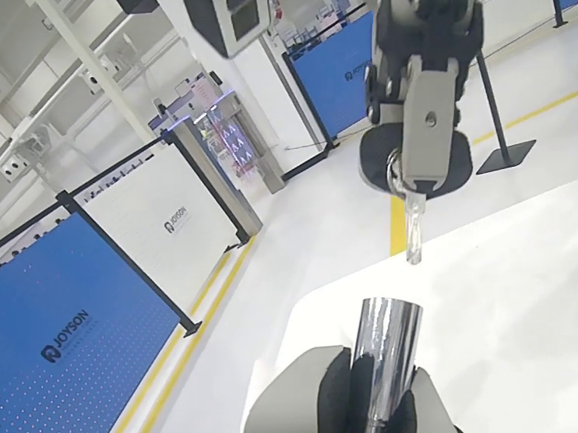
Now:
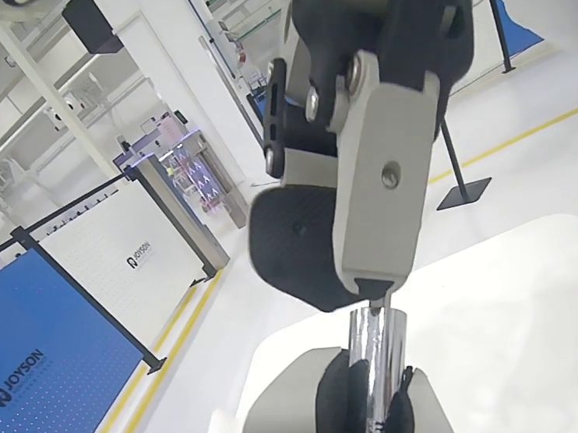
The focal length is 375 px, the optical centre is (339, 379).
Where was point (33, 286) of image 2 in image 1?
[75, 249]
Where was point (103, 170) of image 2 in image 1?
[138, 134]
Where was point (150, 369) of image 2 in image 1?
[186, 332]
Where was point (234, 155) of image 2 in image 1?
[268, 117]
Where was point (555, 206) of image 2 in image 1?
out of view
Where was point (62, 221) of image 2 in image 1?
[99, 187]
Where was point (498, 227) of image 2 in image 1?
[539, 193]
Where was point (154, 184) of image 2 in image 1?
[190, 148]
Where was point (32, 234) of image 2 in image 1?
[75, 198]
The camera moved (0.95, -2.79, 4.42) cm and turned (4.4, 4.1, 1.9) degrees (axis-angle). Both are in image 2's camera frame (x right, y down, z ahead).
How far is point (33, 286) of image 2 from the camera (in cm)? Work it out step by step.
Same point in image 1: (75, 249)
Lens distortion: too large to triangulate
Depth by eye ≈ 210.2 cm
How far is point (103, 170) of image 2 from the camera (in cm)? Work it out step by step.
Same point in image 1: (138, 134)
Lens distortion: too large to triangulate
Depth by eye ≈ 441.8 cm
